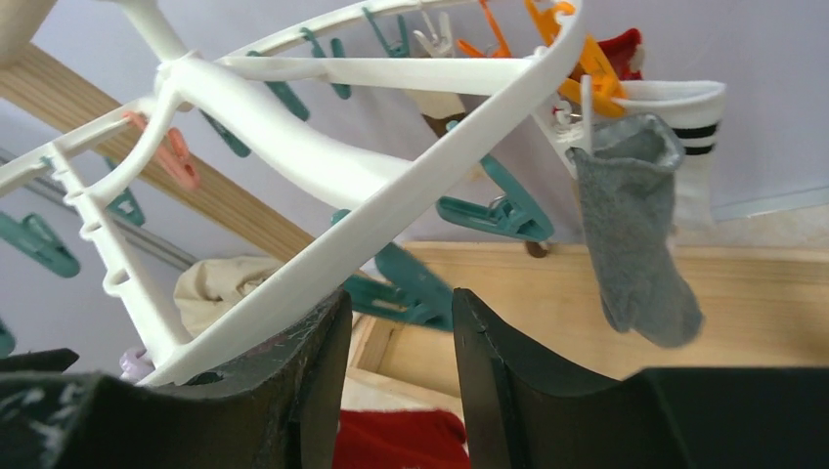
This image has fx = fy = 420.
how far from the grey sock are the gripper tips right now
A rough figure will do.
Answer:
The gap is 138 millimeters.
